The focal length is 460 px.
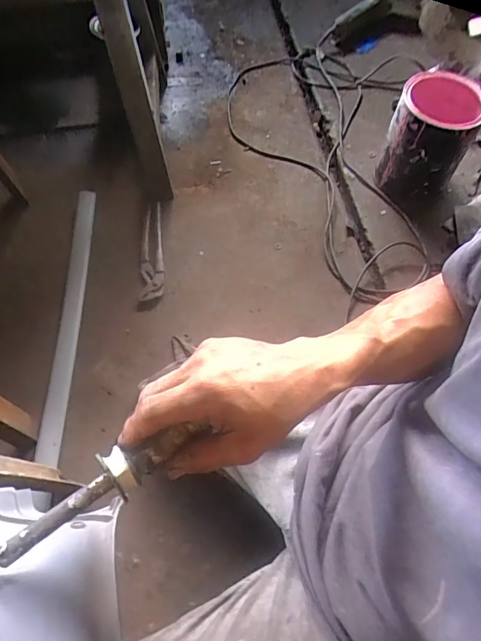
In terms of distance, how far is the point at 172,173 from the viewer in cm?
101.2

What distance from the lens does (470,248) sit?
388mm

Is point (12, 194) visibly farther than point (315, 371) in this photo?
Yes

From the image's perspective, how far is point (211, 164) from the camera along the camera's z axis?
1038 millimetres

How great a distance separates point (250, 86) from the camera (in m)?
1.172

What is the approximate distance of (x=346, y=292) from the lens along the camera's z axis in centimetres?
89.3

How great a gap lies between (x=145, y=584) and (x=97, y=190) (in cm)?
74.1

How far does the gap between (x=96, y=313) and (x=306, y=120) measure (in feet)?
2.298

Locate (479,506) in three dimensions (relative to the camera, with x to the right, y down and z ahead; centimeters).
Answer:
(14.5, 11.2, 27.6)

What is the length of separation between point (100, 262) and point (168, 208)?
201 mm

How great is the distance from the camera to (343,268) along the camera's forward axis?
2.945ft

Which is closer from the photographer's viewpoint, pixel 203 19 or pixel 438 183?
pixel 438 183

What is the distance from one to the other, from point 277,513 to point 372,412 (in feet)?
0.504

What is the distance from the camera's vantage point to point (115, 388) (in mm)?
800

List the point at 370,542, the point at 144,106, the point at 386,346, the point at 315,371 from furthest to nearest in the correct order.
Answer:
the point at 144,106, the point at 370,542, the point at 386,346, the point at 315,371

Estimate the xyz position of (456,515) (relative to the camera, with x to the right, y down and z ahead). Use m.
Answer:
(0.131, 0.119, 0.279)

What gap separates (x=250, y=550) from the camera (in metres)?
0.673

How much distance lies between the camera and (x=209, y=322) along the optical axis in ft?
2.807

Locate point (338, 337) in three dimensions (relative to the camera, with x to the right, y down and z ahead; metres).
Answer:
(0.075, 0.013, 0.348)

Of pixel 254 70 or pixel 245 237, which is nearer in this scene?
pixel 245 237

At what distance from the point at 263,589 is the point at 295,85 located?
3.700 ft

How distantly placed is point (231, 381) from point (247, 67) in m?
1.169

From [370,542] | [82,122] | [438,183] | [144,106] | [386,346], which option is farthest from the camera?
[82,122]
